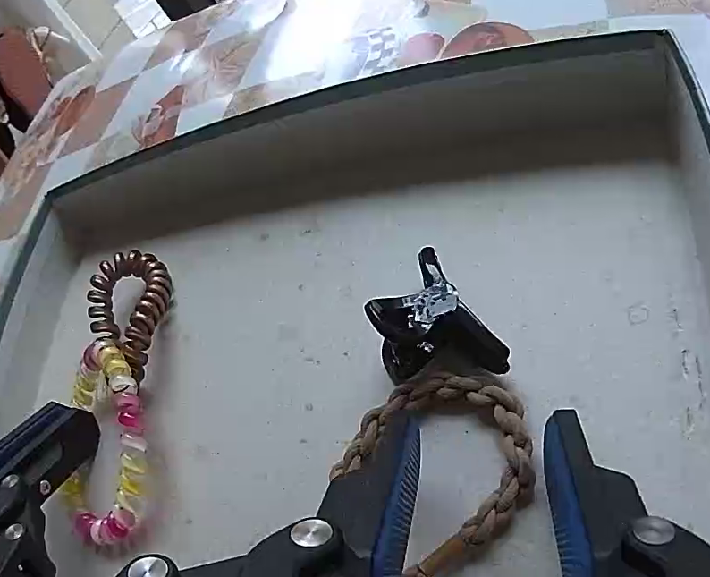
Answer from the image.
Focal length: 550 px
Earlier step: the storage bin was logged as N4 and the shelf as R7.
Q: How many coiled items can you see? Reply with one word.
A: Two
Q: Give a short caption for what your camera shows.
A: Hair accessories in an open box
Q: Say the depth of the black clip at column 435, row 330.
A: That's 13.5 centimetres.
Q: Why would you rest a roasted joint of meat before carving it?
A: So it keeps more of its juices
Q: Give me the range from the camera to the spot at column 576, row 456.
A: 9.4 centimetres from the camera.
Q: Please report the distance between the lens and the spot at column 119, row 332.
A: Looks like 20.1 centimetres.
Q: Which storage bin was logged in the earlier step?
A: N4
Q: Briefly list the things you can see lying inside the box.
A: Coil hair ties, black clip, braided brown loop
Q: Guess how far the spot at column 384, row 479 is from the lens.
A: That's 9.6 centimetres.
